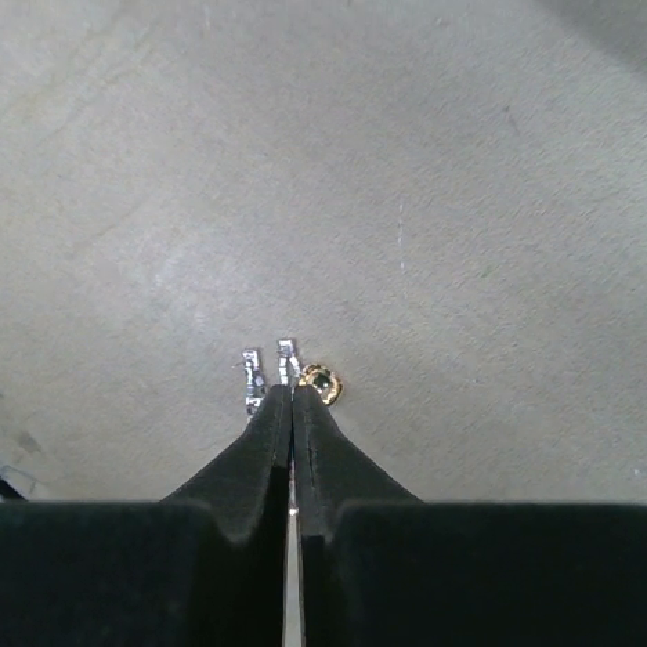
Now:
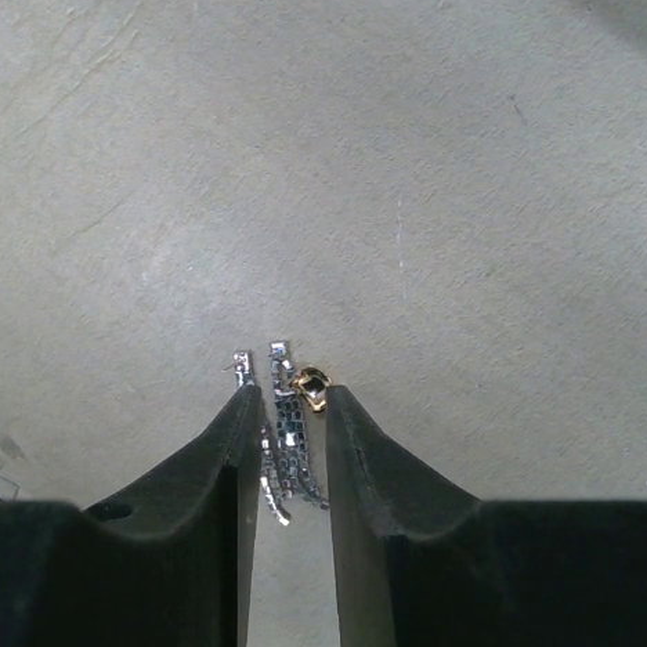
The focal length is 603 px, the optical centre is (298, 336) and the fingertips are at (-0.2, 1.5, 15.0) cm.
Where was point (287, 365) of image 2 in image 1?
[294, 362]
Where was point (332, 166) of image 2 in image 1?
[337, 173]
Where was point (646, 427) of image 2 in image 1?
[633, 419]
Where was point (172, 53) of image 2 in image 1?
[185, 66]
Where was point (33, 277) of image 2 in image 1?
[51, 279]
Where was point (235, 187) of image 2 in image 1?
[245, 192]
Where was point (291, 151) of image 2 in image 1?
[298, 159]
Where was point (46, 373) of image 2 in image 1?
[62, 371]
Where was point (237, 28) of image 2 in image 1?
[246, 43]
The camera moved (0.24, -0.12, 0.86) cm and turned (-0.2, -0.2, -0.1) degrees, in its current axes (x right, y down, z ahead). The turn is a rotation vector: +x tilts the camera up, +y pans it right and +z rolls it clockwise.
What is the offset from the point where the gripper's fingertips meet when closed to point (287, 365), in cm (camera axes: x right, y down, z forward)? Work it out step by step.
Same point in image 1: (294, 362)
Lens distortion: small
Without the rotation = (294, 362) rotated by (0.2, 0.2, 0.1) degrees = (296, 360)
Shift in x = 296 - 287 = 9 px, too small to triangulate
Estimated depth: about 16.1 cm
Right of the camera = (x - centre x) * depth / focal length = (287 - 298) * 16.1 / 603 = -0.3 cm
Down from the camera = (y - centre y) * depth / focal length = (365 - 336) * 16.1 / 603 = 0.8 cm
Offset = (right, down, depth) - fingertips = (-0.3, 0.8, 16.1) - (-0.2, 1.5, 15.0) = (-0.1, -0.7, 1.1) cm
Is that point where the fingertips would close? maybe
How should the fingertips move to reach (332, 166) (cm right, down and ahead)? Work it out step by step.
Same point in image 1: (337, 173)
Lens distortion: small
Without the rotation = (337, 173) rotated by (0.2, 0.2, 0.1) degrees = (339, 171)
Shift in x = 339 - 332 = 7 px, too small to triangulate
Estimated depth: about 15.0 cm
Right of the camera = (x - centre x) * depth / focal length = (332 - 298) * 15.0 / 603 = 0.8 cm
Down from the camera = (y - centre y) * depth / focal length = (166 - 336) * 15.0 / 603 = -4.2 cm
Offset = (right, down, depth) - fingertips = (0.8, -4.2, 15.0) - (-0.2, 1.5, 15.0) = (1.0, -5.7, 0.0) cm
Is that point where the fingertips would close? no
